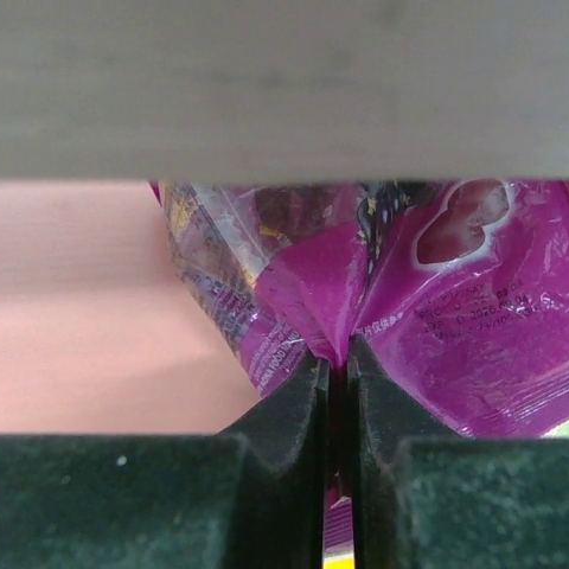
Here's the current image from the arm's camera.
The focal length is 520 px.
> right of the claw: the magenta bag at pixel (458, 269)?
[1] Yes
[2] No
1
> How far is the magenta bag at pixel (458, 269) in front of your fingers, counting only the gripper's forward direction? (Unit: centimetres)
1.5cm
